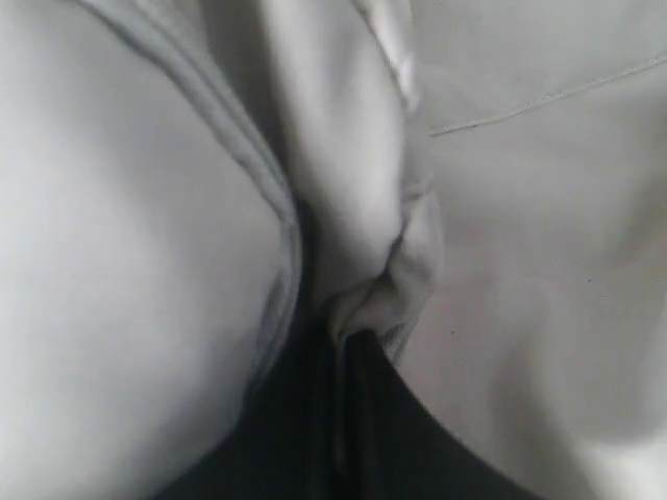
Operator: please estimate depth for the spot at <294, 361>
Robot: 0.097 metres
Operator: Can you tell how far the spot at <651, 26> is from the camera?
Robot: 0.190 metres
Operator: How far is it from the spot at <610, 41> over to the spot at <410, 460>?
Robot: 0.177 metres
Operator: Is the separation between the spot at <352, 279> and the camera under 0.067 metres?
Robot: nope
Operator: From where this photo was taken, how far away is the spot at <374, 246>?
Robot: 0.111 metres
